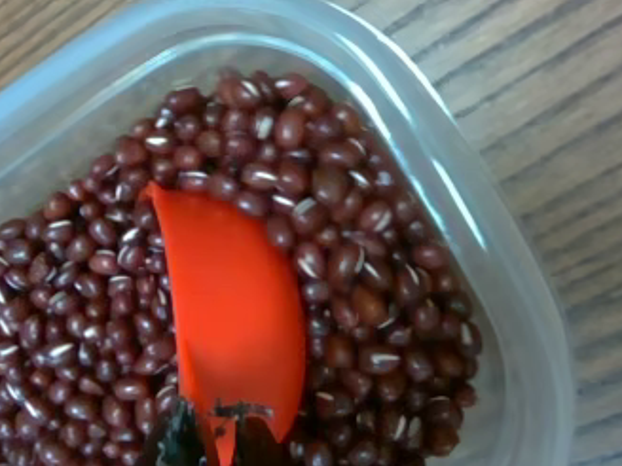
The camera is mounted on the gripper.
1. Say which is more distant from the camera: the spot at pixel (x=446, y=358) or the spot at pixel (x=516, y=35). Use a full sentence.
Comparing the spot at pixel (x=516, y=35) and the spot at pixel (x=446, y=358), the more distant object is the spot at pixel (x=516, y=35).
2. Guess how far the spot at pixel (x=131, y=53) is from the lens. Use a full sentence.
The camera is separated from the spot at pixel (x=131, y=53) by 10.6 centimetres.
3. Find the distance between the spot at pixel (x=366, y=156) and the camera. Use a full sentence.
The image puts the spot at pixel (x=366, y=156) at a depth of 13.3 centimetres.
